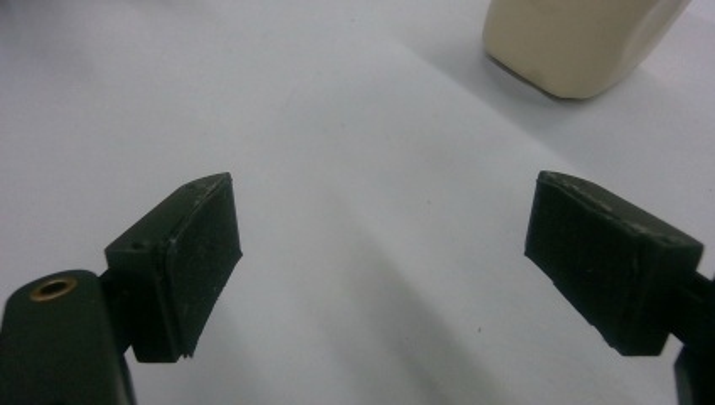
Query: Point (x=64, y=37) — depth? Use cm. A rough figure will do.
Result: 26 cm
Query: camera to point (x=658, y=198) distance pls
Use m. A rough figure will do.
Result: 0.17 m
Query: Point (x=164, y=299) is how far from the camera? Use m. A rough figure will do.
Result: 0.07 m
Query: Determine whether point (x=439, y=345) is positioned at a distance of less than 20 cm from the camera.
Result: yes
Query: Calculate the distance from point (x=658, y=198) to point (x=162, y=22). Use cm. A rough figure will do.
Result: 33 cm
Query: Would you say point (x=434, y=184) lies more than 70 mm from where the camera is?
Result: yes
